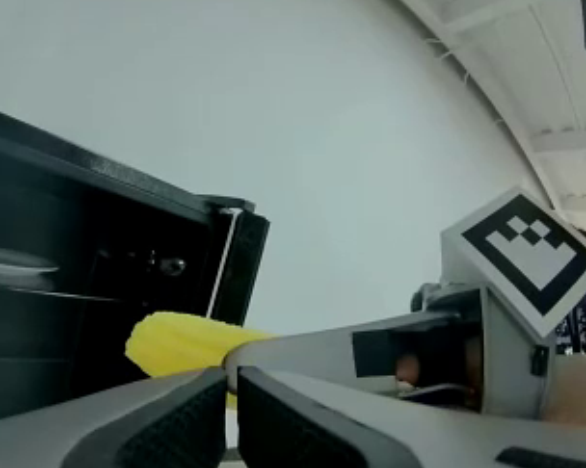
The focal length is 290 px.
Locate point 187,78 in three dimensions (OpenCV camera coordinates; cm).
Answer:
(-37.8, -59.4, 96.1)

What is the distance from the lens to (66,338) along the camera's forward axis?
478 millimetres

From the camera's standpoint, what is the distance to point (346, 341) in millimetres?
127

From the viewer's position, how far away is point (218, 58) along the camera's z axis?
102.3 cm

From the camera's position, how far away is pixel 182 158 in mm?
979

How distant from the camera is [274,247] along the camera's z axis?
4.017 ft

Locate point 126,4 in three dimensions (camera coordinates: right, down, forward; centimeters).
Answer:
(-58.3, -86.7, 78.8)

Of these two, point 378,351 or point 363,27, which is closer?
point 378,351

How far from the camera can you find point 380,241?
1.585m

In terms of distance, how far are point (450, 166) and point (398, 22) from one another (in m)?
1.020

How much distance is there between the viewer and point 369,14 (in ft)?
4.874

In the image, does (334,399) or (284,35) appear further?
(284,35)

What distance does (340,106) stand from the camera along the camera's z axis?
137.5cm

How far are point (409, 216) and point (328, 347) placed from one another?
1.728 metres

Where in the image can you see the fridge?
[53, 287]

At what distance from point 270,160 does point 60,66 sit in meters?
0.871

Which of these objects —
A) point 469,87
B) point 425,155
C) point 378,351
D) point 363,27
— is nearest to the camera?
point 378,351

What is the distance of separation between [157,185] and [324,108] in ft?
3.891
